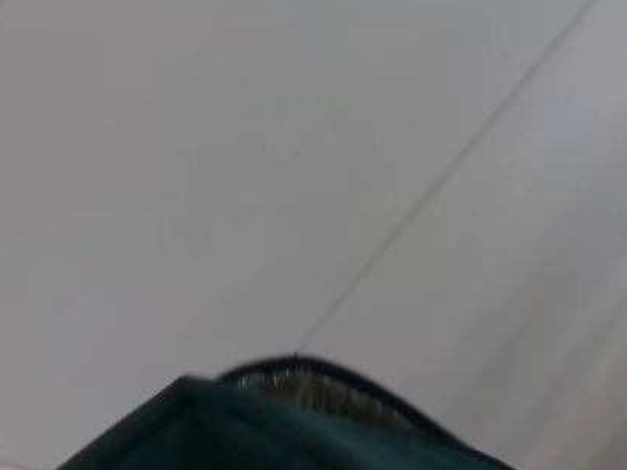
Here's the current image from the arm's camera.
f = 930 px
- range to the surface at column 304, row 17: 497 millimeters
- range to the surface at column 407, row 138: 625 millimeters
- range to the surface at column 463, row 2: 582 millimeters
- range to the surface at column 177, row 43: 451 millimeters
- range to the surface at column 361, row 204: 634 millimeters
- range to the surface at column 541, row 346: 1060 millimeters
